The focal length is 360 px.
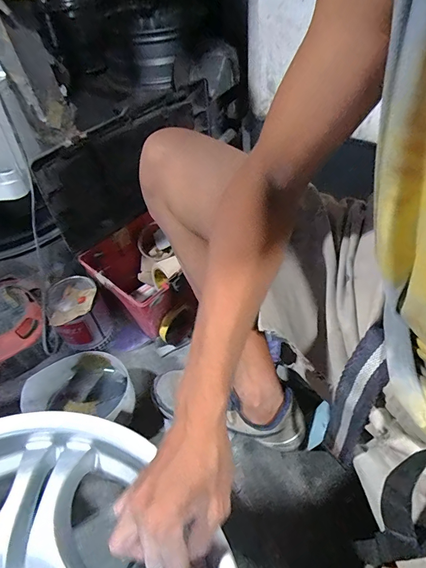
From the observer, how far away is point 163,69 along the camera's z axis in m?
1.193

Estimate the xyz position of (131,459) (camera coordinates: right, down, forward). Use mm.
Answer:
(-89, 193, 398)

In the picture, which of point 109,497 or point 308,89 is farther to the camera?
point 109,497

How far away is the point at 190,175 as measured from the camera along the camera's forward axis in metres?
0.445

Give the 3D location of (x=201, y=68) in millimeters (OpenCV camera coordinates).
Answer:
(-34, -649, 1092)

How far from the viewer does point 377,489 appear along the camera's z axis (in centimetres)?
37.6

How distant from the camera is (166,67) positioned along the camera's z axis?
118.3 centimetres

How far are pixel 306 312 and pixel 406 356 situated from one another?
0.140 metres

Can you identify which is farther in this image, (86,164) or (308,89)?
(86,164)

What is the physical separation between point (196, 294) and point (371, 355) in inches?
9.46

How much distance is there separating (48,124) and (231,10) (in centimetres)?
108.2

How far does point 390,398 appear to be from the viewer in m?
0.303

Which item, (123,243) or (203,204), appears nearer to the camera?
(203,204)

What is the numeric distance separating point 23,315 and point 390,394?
65.4 cm

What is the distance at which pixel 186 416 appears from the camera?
313 millimetres

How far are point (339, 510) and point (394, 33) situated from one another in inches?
23.29

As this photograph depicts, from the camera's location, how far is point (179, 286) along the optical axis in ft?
2.193

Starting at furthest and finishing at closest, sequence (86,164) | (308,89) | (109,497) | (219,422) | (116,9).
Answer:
1. (116,9)
2. (86,164)
3. (109,497)
4. (219,422)
5. (308,89)

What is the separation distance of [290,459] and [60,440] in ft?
1.154

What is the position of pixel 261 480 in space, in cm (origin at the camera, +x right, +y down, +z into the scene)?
(7.5, 30.5, 56.3)

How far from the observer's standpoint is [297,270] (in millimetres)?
412

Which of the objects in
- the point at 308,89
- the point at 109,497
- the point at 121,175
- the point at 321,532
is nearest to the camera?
the point at 308,89

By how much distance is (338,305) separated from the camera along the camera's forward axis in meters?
0.379
